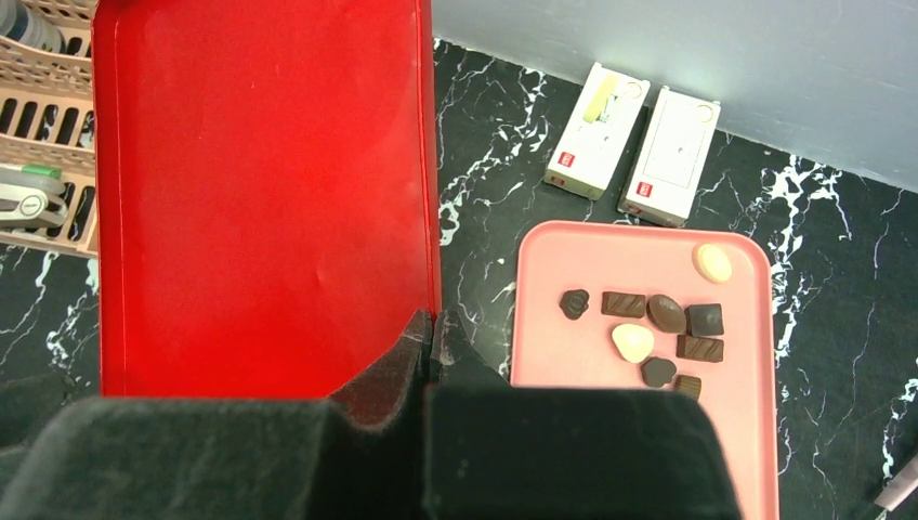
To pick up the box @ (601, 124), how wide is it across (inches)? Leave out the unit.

2.1

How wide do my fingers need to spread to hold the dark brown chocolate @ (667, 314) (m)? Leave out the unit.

0.029

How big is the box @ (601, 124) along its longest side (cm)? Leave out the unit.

11.6

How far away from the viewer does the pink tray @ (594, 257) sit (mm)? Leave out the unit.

429

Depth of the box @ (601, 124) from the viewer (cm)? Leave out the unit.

41.8

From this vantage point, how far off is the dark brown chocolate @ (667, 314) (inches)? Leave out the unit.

15.6

